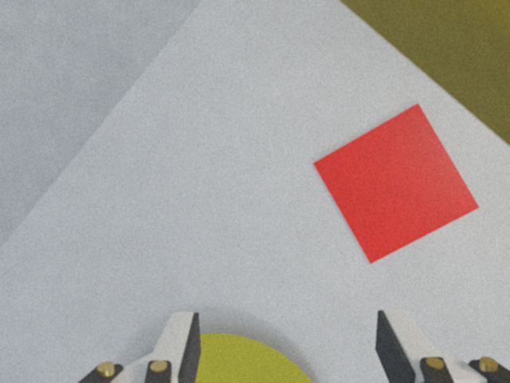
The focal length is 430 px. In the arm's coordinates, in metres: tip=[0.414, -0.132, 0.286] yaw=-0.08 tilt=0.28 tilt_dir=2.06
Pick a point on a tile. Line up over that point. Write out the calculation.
Tile: at (395, 184)
Where the gripper would land: (310, 234)
Gap right in the image ≈ 0.075 m
Gap up in the image ≈ 0.045 m
Image right, in the arm's axes = (cos(yaw), sin(yaw)) = (cos(-0.08), sin(-0.08)) = (0.997, -0.080)
Image up, in the arm's axes = (-sin(yaw), cos(yaw)) = (0.080, 0.997)
Move = gap right × image right + gap up × image up = 0.075 × (0.997, -0.080) + 0.045 × (0.080, 0.997) = (0.078, 0.039) m
Target = tip + move = (0.414, -0.132) + (0.078, 0.039) = (0.492, -0.093) m
Length of the move = √(0.078² + 0.039²) = 0.087 m
Lined up before moving (within 0.02 m)? 0.087 ≥ 0.02, so no
